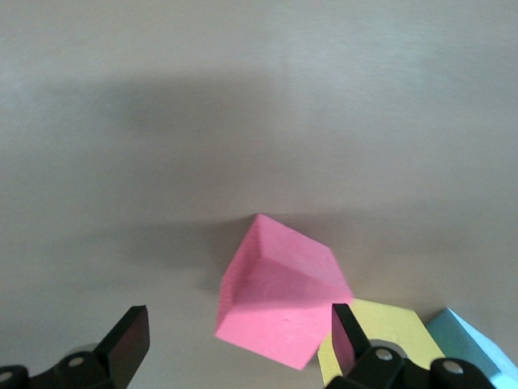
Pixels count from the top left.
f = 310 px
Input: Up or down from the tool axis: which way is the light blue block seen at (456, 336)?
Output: Down.
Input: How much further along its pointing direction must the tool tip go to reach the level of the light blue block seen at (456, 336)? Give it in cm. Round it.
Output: 6 cm.
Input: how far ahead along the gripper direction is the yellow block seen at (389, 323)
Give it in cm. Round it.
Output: 6 cm.
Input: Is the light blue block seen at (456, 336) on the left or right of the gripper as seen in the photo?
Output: Right.
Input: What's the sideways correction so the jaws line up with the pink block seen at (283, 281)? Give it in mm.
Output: 23 mm to the right.
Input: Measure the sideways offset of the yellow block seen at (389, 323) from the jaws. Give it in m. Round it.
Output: 0.10 m to the right.
